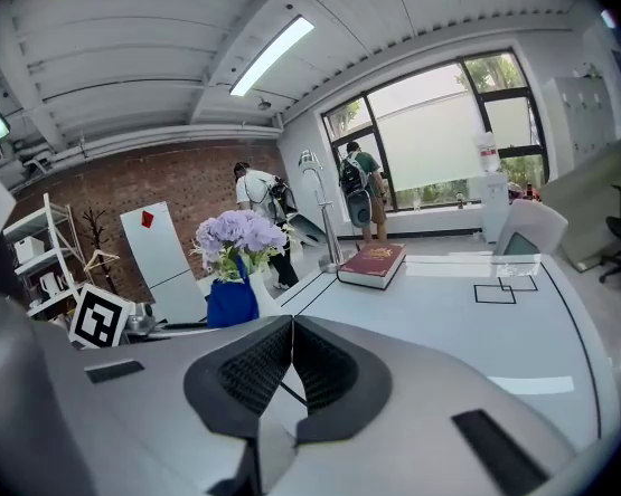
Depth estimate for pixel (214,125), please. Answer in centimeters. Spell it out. two hundred six centimetres
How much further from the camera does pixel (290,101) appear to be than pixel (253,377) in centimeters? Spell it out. two hundred forty-five centimetres
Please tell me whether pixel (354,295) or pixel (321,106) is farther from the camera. pixel (321,106)
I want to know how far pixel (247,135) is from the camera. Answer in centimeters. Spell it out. two hundred sixty-nine centimetres
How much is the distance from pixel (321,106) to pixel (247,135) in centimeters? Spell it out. one hundred fifty centimetres
